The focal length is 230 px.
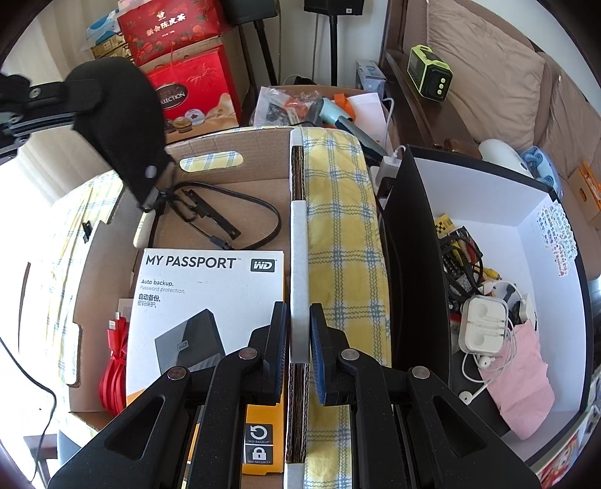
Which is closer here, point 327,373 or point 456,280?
point 327,373

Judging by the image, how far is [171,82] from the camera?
0.40 meters

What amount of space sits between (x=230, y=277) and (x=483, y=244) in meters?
0.34

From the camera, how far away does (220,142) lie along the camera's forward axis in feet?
0.61

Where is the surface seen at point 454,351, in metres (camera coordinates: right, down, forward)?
(0.172, 0.109, 0.189)

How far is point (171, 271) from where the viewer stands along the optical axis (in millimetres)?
135

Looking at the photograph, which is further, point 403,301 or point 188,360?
point 403,301

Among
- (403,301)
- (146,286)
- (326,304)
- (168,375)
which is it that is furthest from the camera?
(403,301)

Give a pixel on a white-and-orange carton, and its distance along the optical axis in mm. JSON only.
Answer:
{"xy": [203, 301], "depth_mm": 128}

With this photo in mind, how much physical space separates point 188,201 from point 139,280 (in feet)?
0.38

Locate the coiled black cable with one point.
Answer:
(240, 211)

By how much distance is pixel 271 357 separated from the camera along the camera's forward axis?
7.9 centimetres

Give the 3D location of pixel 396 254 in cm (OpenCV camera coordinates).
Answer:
(10.6, 0.4, 22.4)

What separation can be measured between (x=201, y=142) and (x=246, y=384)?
197 mm

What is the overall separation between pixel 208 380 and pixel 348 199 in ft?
0.61

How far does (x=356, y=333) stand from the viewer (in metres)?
0.16

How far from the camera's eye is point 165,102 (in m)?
0.45

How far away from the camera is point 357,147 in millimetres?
246

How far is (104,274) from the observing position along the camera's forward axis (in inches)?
5.96
